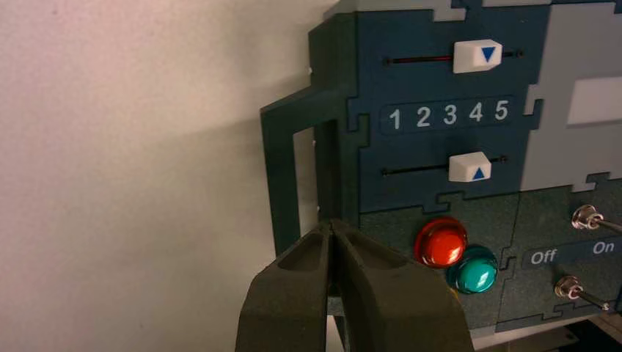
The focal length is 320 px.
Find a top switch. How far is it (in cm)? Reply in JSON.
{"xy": [587, 218], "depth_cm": 19.7}
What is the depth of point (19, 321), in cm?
20.5
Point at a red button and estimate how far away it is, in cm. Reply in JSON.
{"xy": [441, 240], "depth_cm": 18.0}
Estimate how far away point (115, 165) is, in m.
0.19
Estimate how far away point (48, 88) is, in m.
0.17
